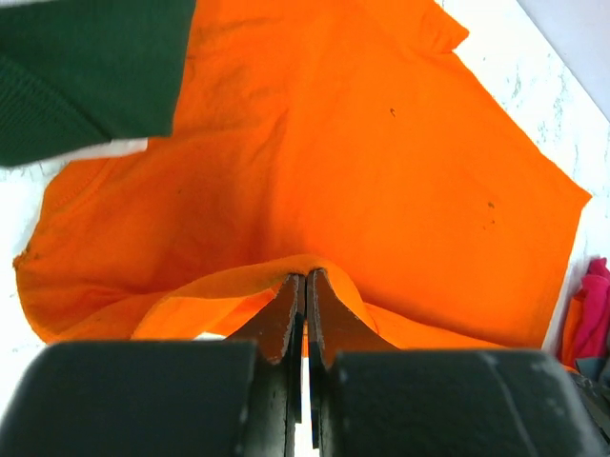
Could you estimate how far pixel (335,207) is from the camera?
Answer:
329 millimetres
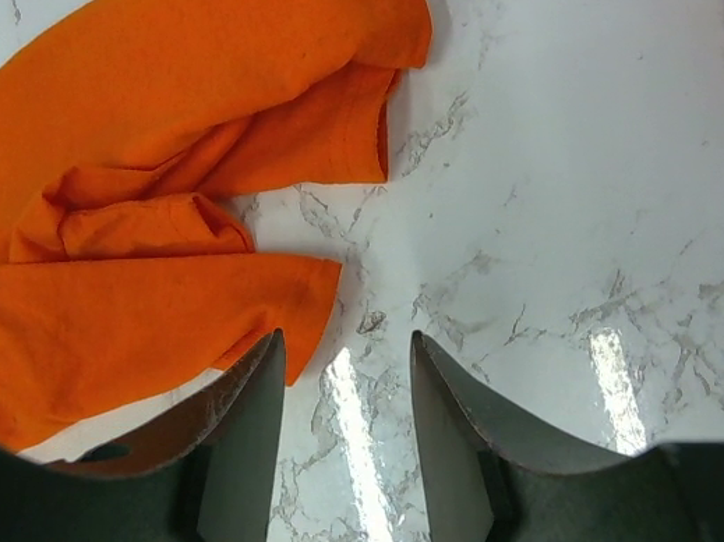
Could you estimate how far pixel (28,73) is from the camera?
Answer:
258 millimetres
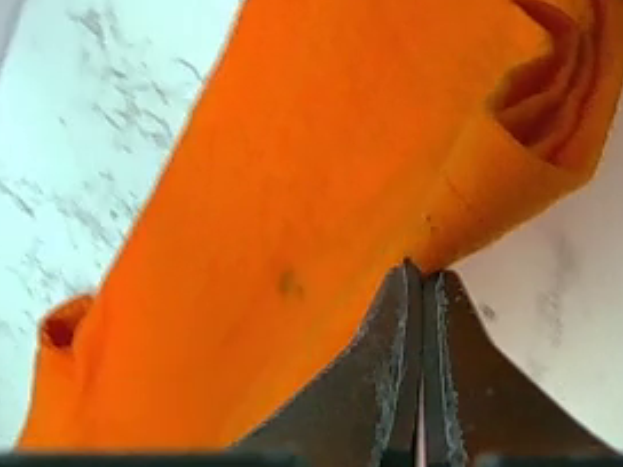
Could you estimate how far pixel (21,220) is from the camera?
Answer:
635 millimetres
